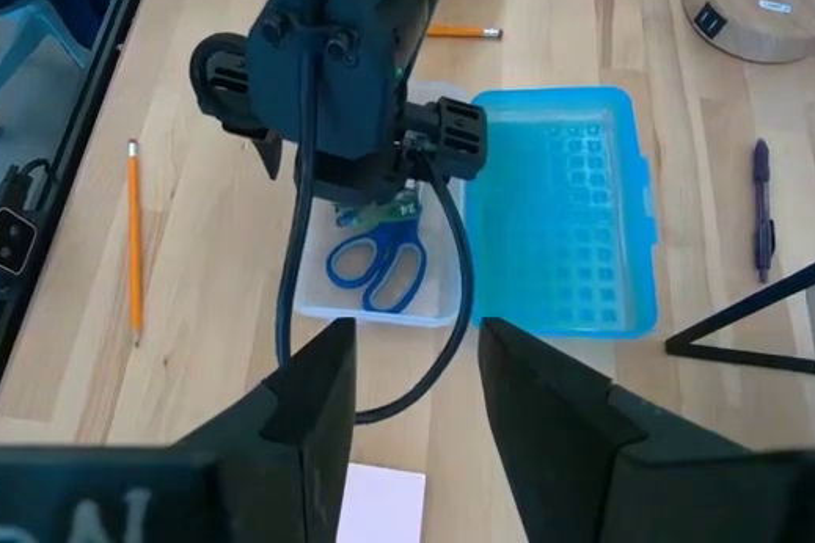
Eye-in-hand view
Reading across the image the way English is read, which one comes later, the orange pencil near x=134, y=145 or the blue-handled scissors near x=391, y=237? the blue-handled scissors
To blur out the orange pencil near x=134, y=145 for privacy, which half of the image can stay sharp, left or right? right
